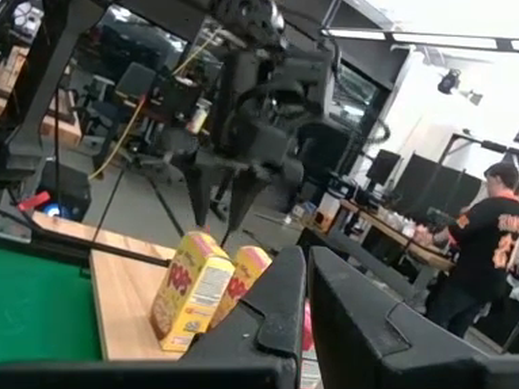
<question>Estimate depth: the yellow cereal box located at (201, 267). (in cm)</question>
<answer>Approximately 49.1cm.</answer>
